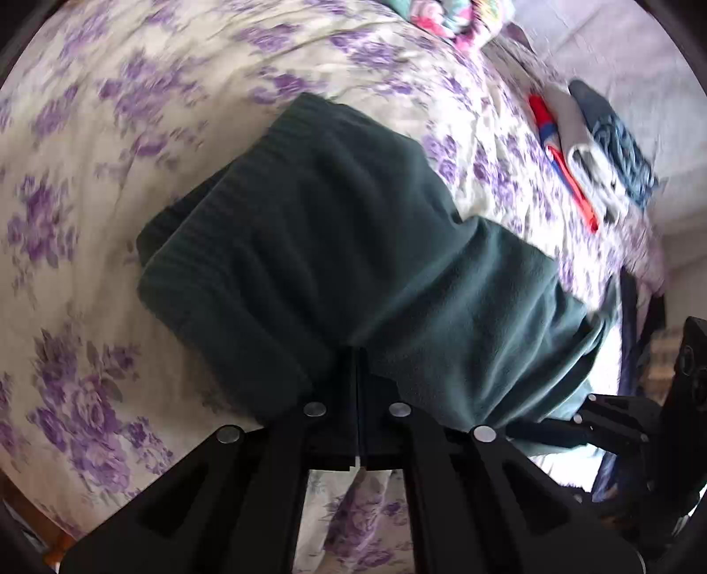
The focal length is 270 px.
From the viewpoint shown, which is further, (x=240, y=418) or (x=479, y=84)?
(x=479, y=84)

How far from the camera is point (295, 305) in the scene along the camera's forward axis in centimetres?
10.0

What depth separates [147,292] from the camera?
71mm

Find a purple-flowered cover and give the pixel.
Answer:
(89, 177)

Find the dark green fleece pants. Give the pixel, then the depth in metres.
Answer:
(353, 247), 0.106 metres

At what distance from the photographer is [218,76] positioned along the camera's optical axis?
0.101 meters

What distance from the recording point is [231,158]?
0.102 metres

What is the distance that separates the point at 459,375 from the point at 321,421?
0.316 ft

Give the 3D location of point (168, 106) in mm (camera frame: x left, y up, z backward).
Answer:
(91, 92, -89)

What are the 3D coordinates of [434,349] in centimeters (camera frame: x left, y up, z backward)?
(-4.2, -2.9, -12.9)

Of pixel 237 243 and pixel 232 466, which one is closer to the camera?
pixel 232 466

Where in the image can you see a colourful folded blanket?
(451,18)

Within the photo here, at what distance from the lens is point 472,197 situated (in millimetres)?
176

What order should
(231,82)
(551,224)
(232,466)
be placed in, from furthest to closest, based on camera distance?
1. (551,224)
2. (231,82)
3. (232,466)

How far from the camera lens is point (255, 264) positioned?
0.296 ft

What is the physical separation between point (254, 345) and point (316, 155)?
7.3cm

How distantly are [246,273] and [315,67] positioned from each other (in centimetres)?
14.0

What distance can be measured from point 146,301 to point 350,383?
7.4 centimetres

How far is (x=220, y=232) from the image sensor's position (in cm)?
8.1

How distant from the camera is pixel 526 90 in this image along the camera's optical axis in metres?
0.343
